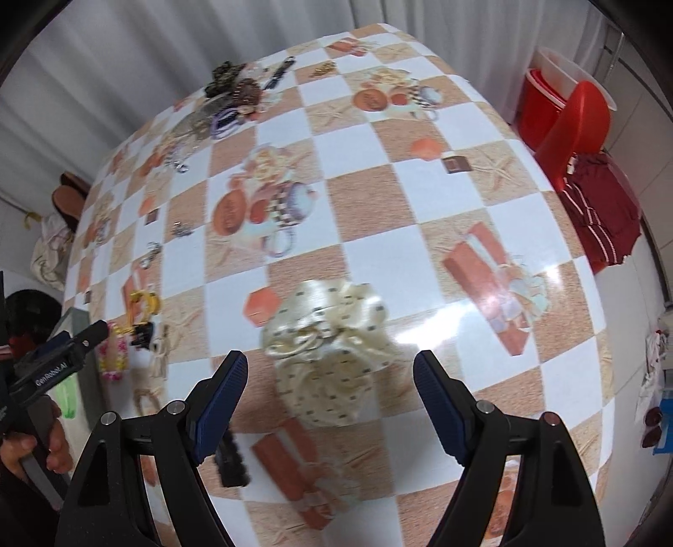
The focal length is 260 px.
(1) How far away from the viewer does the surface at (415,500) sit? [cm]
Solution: About 13.5 cm
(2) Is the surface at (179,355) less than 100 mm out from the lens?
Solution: No
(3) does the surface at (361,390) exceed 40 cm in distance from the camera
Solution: No
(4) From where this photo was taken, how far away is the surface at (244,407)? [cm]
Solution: About 18.2 cm
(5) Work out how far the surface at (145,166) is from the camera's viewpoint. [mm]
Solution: About 317 mm
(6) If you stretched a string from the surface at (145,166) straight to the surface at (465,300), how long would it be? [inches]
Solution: About 18.9 in
